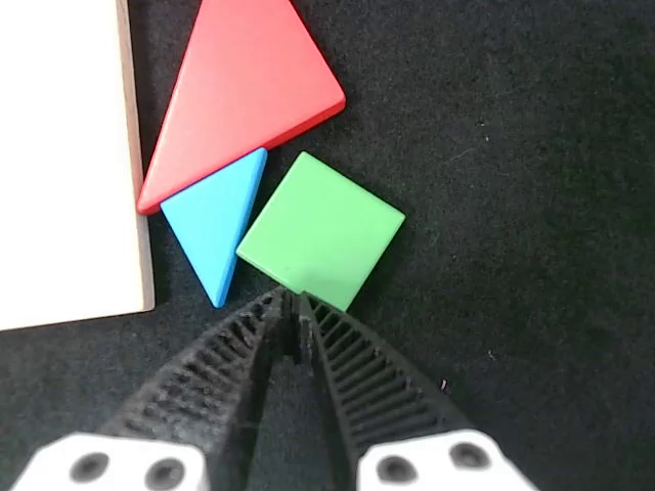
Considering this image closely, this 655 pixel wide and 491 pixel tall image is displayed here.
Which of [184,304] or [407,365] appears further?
[184,304]

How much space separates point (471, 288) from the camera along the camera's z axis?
13.6 centimetres

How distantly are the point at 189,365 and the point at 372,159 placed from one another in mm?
79

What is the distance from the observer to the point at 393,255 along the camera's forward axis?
137 millimetres

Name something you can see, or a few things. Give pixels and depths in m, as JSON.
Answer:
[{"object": "green square", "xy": [320, 228], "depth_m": 0.128}]

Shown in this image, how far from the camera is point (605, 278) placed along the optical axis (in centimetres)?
13.6

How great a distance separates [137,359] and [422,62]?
12.3cm

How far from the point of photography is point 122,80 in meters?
0.137

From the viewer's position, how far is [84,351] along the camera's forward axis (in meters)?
0.137

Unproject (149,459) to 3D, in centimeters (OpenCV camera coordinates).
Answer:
(-2.7, 3.4, 7.2)

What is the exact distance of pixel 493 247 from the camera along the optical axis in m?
0.137

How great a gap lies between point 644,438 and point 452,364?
0.189ft

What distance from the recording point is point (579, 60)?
14.2cm

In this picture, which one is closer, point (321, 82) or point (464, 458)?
point (464, 458)

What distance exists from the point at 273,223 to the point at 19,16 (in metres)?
0.100

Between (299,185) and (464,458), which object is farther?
(299,185)

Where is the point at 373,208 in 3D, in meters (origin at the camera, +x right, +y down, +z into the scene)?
(0.014, -0.008, 0.129)

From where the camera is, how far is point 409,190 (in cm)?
13.9
